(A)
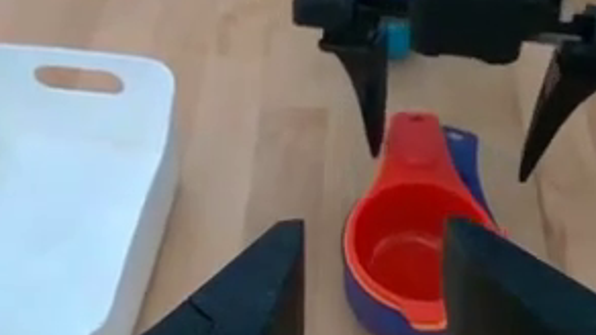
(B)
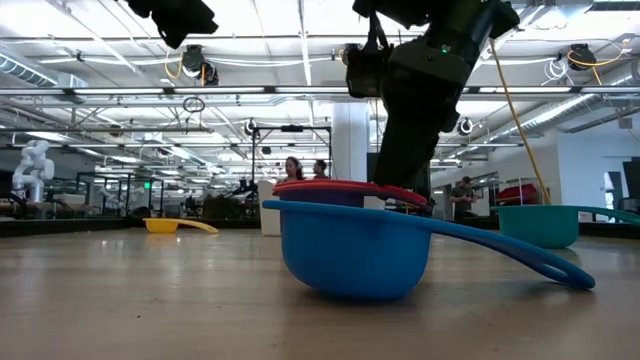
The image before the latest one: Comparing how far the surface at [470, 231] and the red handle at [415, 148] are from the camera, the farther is the red handle at [415, 148].
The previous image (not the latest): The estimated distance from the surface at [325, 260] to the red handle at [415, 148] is 9 cm.
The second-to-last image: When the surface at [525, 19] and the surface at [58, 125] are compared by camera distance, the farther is the surface at [58, 125].
